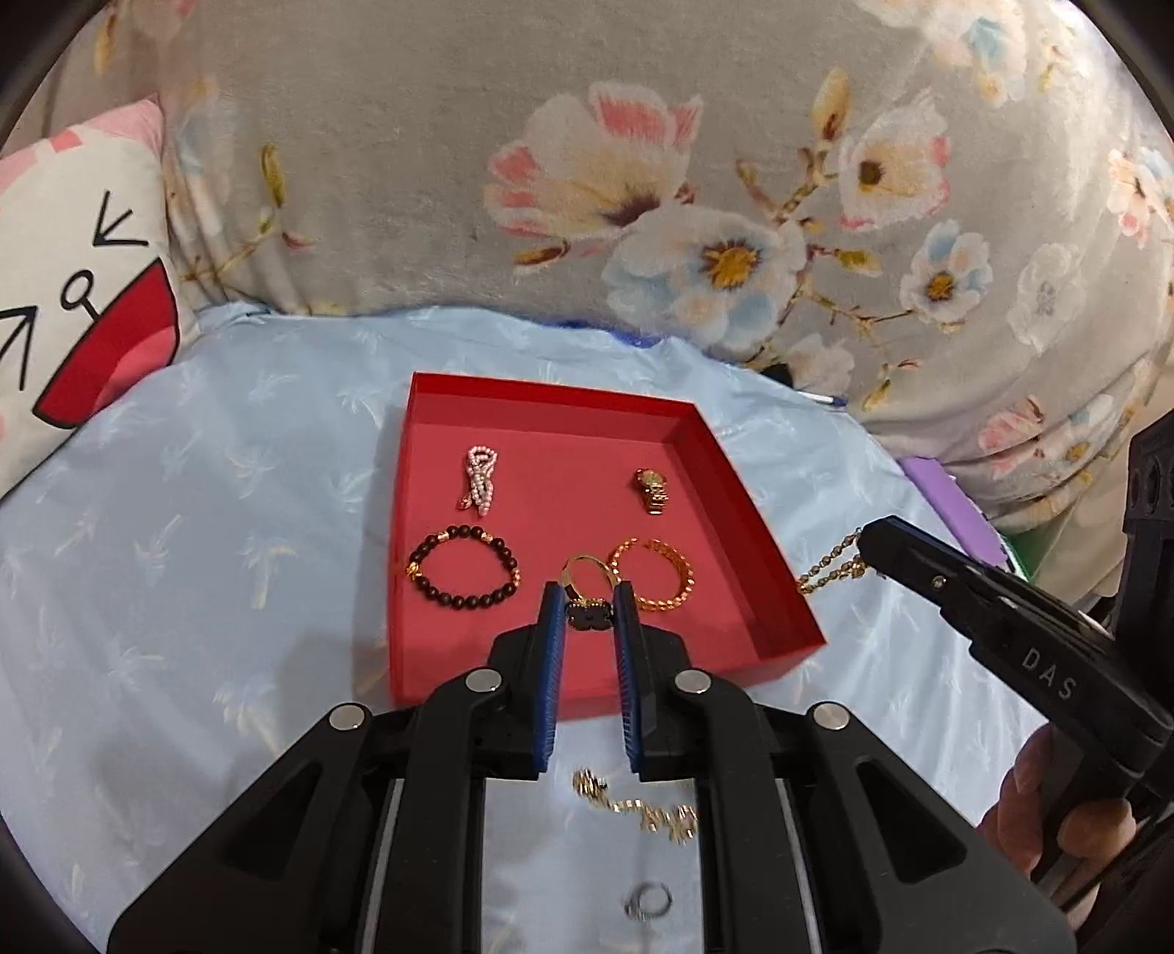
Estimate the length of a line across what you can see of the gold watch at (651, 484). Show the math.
Actual size: about 3.7 cm
Edges: (645, 468), (662, 511)
Size in pixels = sqrt((662 - 645)^2 + (511 - 468)^2) = 46 px
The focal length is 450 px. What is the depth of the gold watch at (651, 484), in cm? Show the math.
Distance from the camera = focal length * actual size / size in pixels = 450 * 3.7 / 46 = 36.2 cm
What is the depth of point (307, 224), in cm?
32.7
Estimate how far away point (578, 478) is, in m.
0.348
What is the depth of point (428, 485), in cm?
29.9
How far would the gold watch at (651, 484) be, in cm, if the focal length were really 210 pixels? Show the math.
Distance from the camera = focal length * actual size / size in pixels = 210 * 3.7 / 46 = 16.9 cm
